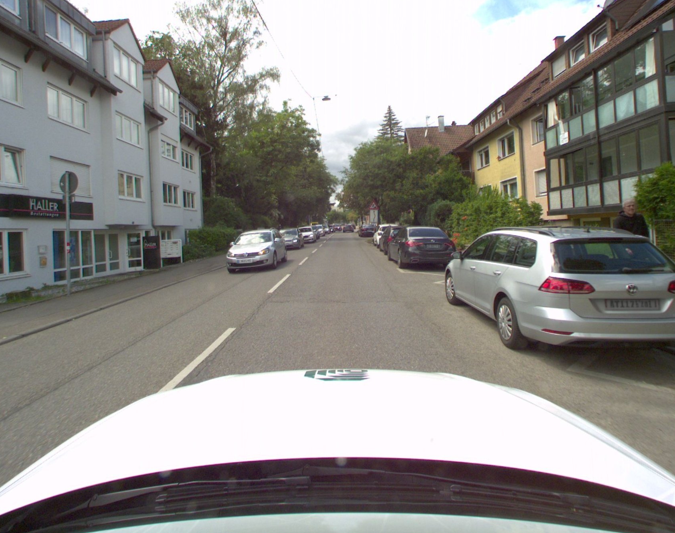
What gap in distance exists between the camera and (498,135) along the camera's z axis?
24695 mm

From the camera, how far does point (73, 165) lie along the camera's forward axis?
1446cm

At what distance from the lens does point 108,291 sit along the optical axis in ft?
34.7

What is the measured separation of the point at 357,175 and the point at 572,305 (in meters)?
25.6

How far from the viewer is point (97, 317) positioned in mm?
7516

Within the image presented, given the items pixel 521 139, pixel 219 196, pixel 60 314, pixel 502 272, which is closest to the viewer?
pixel 502 272

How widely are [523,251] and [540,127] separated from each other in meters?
18.7

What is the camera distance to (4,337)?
20.5 ft

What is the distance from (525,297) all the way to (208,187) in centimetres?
3467

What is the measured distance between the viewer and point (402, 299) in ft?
26.0

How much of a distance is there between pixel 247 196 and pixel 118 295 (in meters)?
26.1

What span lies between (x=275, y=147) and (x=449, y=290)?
34764 millimetres

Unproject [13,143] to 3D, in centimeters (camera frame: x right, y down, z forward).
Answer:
(-1022, -383, 1166)

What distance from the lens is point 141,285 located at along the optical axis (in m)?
11.6

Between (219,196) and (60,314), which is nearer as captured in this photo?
(60,314)

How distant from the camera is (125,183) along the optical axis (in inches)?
678

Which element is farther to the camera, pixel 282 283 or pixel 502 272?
pixel 282 283

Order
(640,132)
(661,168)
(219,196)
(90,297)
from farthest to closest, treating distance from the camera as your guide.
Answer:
(219,196) > (640,132) > (90,297) > (661,168)

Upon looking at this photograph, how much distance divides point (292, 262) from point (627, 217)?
1177 centimetres

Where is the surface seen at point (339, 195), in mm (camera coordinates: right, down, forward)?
(228, -11750, 63909)

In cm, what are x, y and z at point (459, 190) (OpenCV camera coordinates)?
(805, -501, 2539)

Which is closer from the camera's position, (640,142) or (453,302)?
(453,302)

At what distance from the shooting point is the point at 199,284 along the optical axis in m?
11.4
